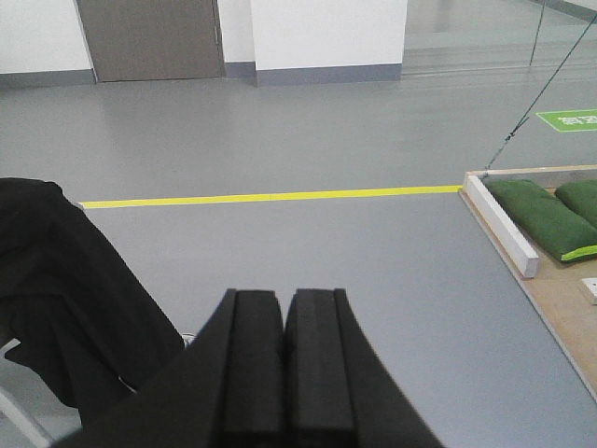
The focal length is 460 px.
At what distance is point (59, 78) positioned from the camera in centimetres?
341.6

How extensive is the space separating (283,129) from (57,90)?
1.910 meters

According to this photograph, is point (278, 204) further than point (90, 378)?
Yes

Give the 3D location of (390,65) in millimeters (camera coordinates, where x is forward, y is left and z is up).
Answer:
(3077, -695, 913)

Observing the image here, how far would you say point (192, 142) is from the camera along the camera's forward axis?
2450 mm

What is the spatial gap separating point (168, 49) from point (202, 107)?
73.7 cm

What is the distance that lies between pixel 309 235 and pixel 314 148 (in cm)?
73.2

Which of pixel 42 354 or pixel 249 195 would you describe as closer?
pixel 42 354

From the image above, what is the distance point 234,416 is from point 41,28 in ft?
12.398

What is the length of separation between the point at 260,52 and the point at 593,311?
242.6cm

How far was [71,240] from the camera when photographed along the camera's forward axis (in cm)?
71.8

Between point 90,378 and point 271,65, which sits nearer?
point 90,378

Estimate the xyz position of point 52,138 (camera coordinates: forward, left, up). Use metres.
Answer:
(2.610, 1.307, 0.361)

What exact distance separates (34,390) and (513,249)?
1.407 m

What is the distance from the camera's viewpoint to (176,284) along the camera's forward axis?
1.487 metres

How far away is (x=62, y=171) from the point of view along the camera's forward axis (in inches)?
88.47

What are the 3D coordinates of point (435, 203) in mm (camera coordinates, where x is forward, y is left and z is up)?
(1791, -579, -4)

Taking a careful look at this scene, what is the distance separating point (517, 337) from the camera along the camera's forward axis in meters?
1.224

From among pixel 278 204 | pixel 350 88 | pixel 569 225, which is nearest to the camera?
pixel 569 225

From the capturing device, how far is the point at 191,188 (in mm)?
2027

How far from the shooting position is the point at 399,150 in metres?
2.209

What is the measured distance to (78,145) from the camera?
2509 millimetres

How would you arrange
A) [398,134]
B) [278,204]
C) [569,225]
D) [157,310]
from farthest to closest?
[398,134], [278,204], [569,225], [157,310]
